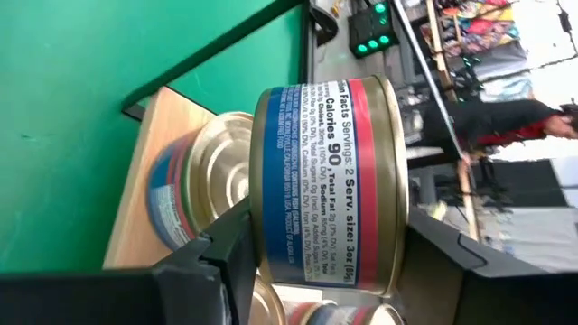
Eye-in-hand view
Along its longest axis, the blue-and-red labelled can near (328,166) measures 6.4 cm.
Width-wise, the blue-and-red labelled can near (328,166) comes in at 4.4 cm.
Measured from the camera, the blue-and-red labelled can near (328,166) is 8.1 cm away.
